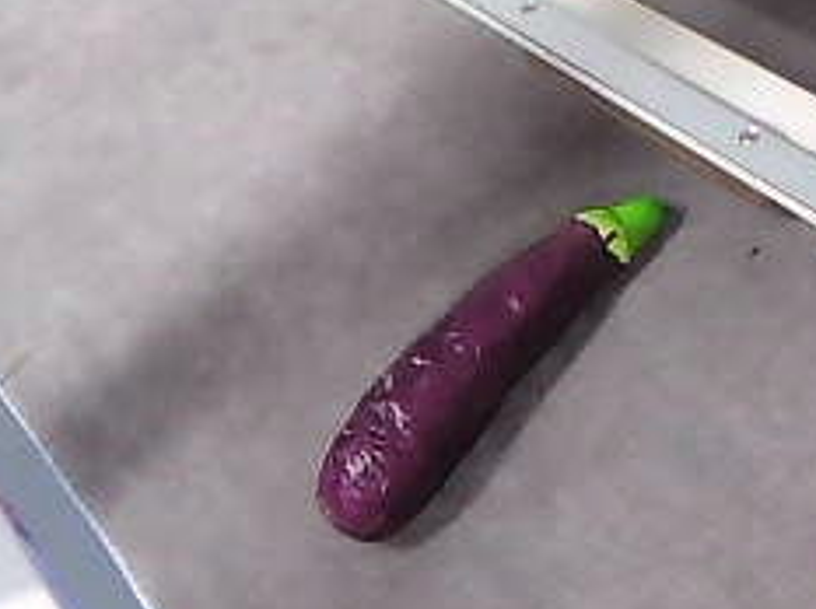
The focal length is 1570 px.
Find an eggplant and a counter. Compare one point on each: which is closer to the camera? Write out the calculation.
Eggplant: at (474, 362), depth: about 56.1 cm
Counter: at (232, 180), depth: about 71.6 cm
Compare the depths: 56.1 < 71.6
Closer: eggplant
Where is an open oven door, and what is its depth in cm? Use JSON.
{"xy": [796, 22], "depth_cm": 63.0}
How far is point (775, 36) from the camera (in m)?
0.63
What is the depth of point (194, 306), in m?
0.68
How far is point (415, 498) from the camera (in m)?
0.56
